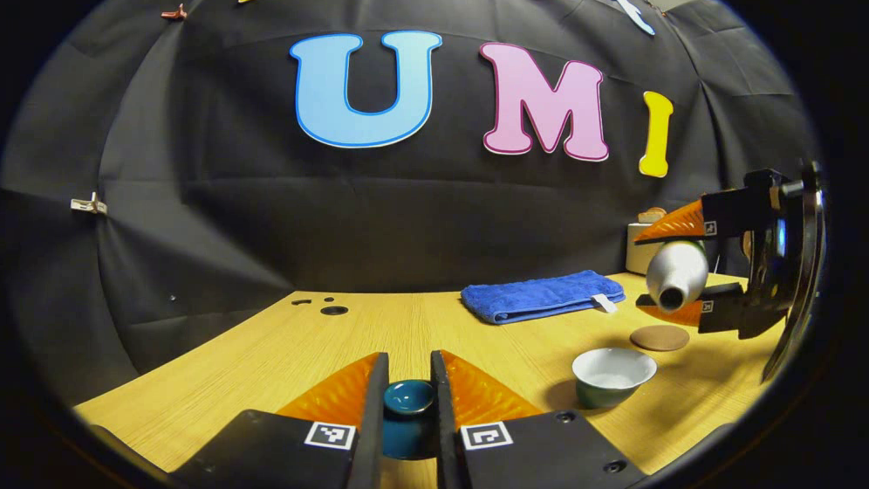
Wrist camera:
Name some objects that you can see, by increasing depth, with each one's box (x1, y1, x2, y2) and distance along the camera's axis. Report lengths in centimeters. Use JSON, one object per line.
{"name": "blue towel", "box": [462, 271, 626, 324], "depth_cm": 48.9}
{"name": "blue letter U", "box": [290, 31, 442, 148], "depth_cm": 53.0}
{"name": "pink letter M", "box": [480, 43, 609, 162], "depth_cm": 54.4}

